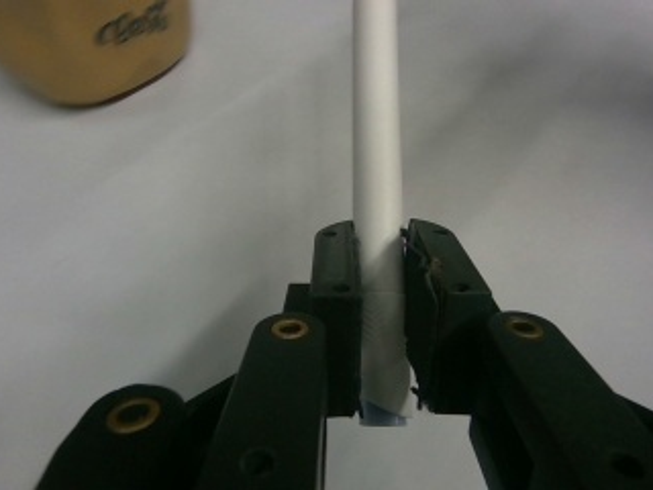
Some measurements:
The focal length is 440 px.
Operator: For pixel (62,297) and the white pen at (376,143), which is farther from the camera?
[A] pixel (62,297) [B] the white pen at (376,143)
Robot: [A]
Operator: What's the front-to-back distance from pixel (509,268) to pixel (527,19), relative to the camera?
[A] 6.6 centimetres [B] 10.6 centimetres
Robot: [B]
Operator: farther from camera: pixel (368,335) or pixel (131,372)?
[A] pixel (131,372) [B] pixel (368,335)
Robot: [A]
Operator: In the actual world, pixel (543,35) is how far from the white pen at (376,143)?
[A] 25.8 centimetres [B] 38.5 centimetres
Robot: [A]
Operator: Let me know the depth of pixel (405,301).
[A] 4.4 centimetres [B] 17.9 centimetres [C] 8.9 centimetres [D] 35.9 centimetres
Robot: [C]
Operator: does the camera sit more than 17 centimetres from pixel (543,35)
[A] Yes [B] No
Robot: [A]
